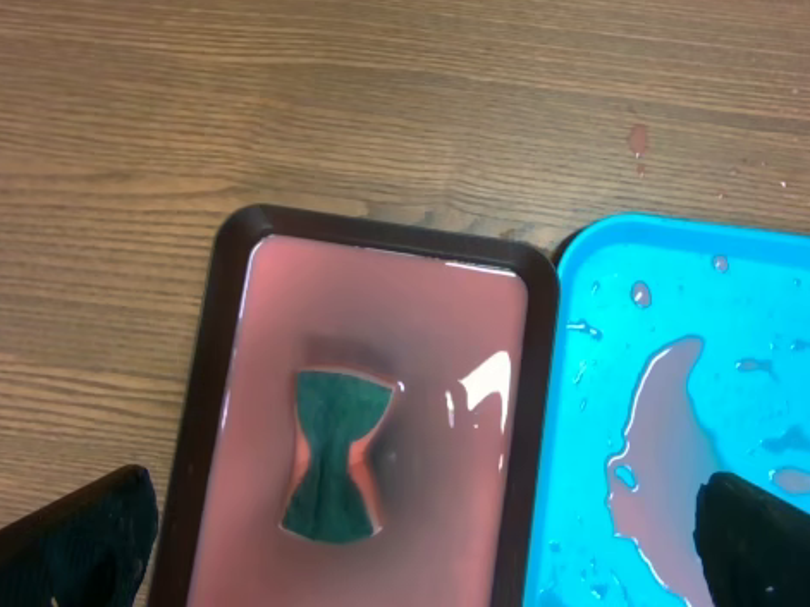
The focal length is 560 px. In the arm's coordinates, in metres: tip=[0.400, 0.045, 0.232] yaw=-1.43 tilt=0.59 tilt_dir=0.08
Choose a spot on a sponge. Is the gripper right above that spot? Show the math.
Sponge: at (334, 456)
Going straight down, the gripper lands at: (407, 409)
Gap right in the image ≈ -0.040 m
Gap up in the image ≈ -0.023 m
Image right, in the arm's axes = (cos(yaw), sin(yaw)) = (cos(-1.43), sin(-1.43)) = (0.140, -0.990)
Image up, in the arm's axes = (-sin(yaw), cos(yaw)) = (0.990, 0.140)
Move = gap right × image right + gap up × image up = -0.040 × (0.140, -0.990) + (-0.023) × (0.990, 0.140) = (-0.028, 0.036) m
New position = tip + move = (0.400, 0.045) + (-0.028, 0.036) = (0.372, 0.081) m
Length of the move = √((-0.028)² + 0.036²) = 0.046 m
Lined up (within 0.02 m)? 0.046 ≥ 0.02, so no
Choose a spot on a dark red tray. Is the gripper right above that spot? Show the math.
Dark red tray: at (425, 556)
Going straight down, the gripper lands at: (407, 409)
Gap right in the image ≈ 0.011 m
Gap up in the image ≈ -0.082 m
Image right, in the arm's axes = (cos(yaw), sin(yaw)) = (cos(-1.43), sin(-1.43)) = (0.140, -0.990)
Image up, in the arm's axes = (-sin(yaw), cos(yaw)) = (0.990, 0.140)
Move = gap right × image right + gap up × image up = 0.011 × (0.140, -0.990) + (-0.082) × (0.990, 0.140) = (-0.080, -0.022) m
New position = tip + move = (0.400, 0.045) + (-0.080, -0.022) = (0.320, 0.023) m
Length of the move = √((-0.080)² + (-0.022)²) = 0.083 m
Lined up (within 0.02 m)? 0.083 ≥ 0.02, so no
